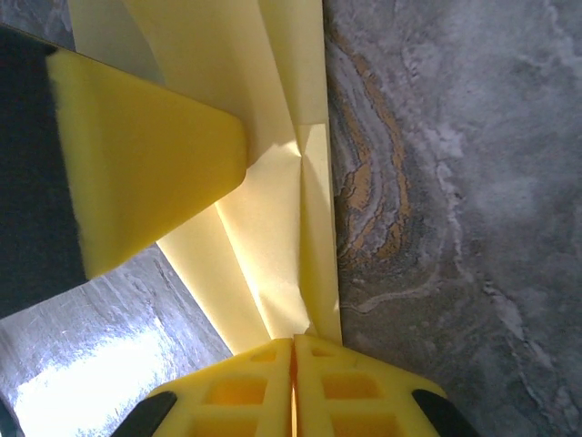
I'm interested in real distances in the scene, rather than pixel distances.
The vector from the spot at 235,368 to the spot at 505,201 has a length of 6 cm.
From the viewpoint, the spot at 32,416 is farther than the spot at 505,201 by approximately 20 cm.
The camera sees the spot at 235,368 at a depth of 7 cm.
